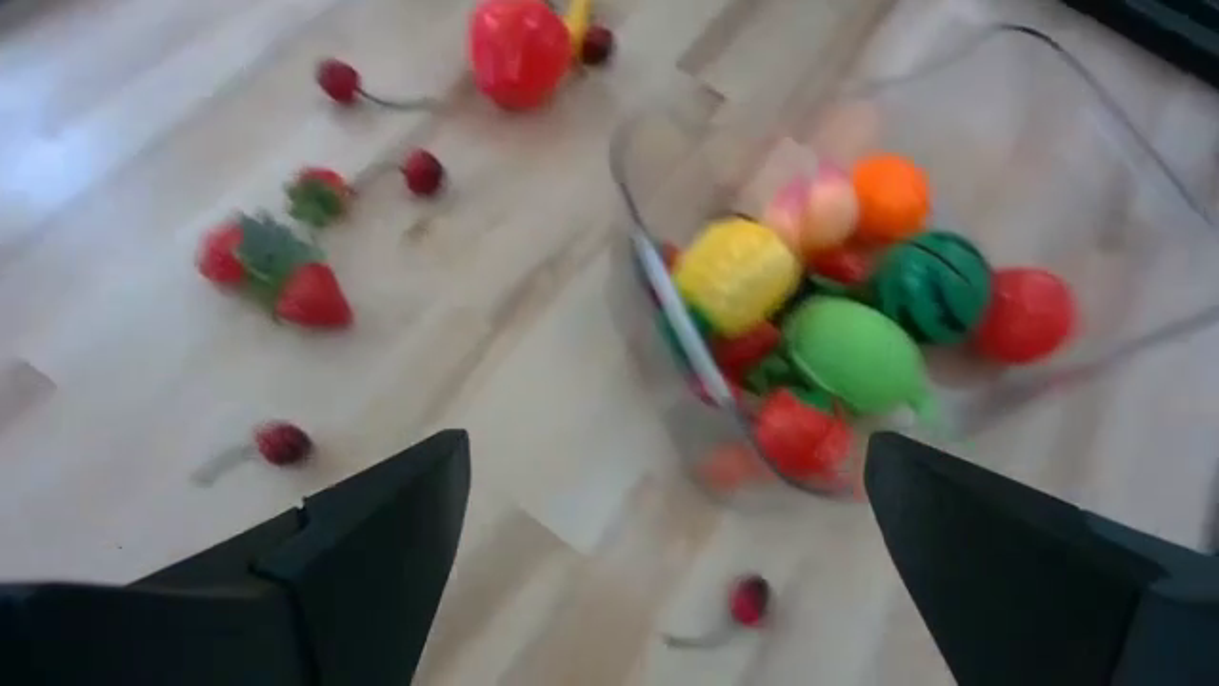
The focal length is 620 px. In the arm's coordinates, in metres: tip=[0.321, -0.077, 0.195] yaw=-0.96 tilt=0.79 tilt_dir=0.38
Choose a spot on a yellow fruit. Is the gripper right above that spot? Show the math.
Yellow fruit: at (738, 267)
Spot straight below the gripper: (545, 558)
Error right in the image: about 0.071 m
Error up in the image: about 0.117 m
Image right, in the arm's axes = (cos(yaw), sin(yaw)) = (cos(-0.96), sin(-0.96)) = (0.574, -0.819)
Image up, in the arm's axes = (-sin(yaw), cos(yaw)) = (0.819, 0.574)
Move = error right * image right + error up * image up = 0.071 * (0.574, -0.819) + 0.117 * (0.819, 0.574) = (0.137, 0.009) m
Goal = tip + move = (0.321, -0.077) + (0.137, 0.009) = (0.458, -0.068) m
Distance to move = sqrt(0.137^2 + 0.009^2) = 0.137 m
Lined up (within 0.02 m)? 0.137 >= 0.02, so no
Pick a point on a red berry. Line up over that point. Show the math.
Red berry: at (336, 73)
Spot straight below the gripper: (545, 558)
Error right in the image: about -0.131 m
Error up in the image: about 0.250 m
Image right, in the arm's axes = (cos(yaw), sin(yaw)) = (cos(-0.96), sin(-0.96)) = (0.574, -0.819)
Image up, in the arm's axes = (-sin(yaw), cos(yaw)) = (0.819, 0.574)
Move = error right * image right + error up * image up = -0.131 * (0.574, -0.819) + 0.250 * (0.819, 0.574) = (0.130, 0.251) m
Goal = tip + move = (0.321, -0.077) + (0.130, 0.251) = (0.451, 0.174) m
Distance to move = sqrt(0.130^2 + 0.251^2) = 0.283 m
Lined up before the move (within 0.02 m)? 0.283 >= 0.02, so no
